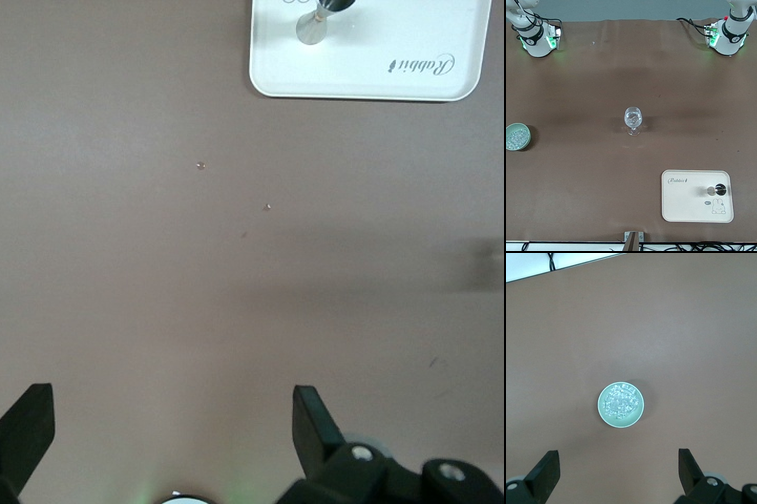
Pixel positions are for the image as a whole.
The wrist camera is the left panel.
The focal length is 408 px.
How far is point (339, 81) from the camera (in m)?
0.555
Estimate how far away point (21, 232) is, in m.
0.607
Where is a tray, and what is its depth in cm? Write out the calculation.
Pixel: (362, 80)
Endpoints: (249, 50), (483, 50)
Span in pixels = 483 - 249 = 234 px
Real span ≈ 31.4 cm
Distance = focal length * real span / span in pixels = 408 * 31.4 / 234 = 54.7 cm
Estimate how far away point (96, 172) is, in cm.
58.9
